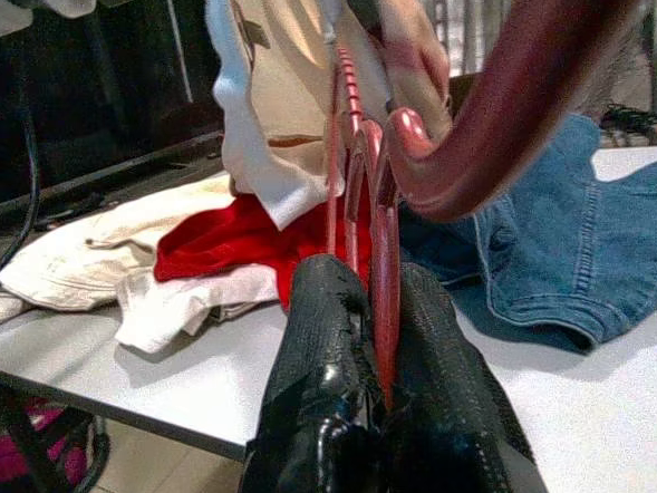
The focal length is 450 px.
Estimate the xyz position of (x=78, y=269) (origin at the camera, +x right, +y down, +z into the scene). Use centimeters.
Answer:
(-25.5, 2.3, 46.2)

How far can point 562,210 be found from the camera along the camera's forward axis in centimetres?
36.6

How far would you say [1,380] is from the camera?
374 millimetres

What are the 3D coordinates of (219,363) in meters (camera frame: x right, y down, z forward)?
(-0.076, 0.081, 0.316)

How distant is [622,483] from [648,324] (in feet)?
0.427

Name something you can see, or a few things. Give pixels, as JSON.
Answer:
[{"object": "hanger", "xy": [386, 279]}]

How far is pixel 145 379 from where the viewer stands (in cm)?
31.1

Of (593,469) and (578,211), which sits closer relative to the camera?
(593,469)

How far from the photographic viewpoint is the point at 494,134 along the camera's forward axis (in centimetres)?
5.5

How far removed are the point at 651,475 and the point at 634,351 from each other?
8.9 centimetres

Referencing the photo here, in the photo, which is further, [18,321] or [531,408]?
[18,321]

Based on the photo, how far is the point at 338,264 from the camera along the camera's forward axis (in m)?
0.084

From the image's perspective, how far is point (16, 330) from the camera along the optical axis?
405mm

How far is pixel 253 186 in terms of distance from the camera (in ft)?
1.130

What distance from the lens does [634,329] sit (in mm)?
284

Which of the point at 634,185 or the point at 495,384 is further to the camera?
the point at 634,185

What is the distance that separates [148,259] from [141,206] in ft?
0.333

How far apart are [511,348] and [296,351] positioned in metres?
0.254
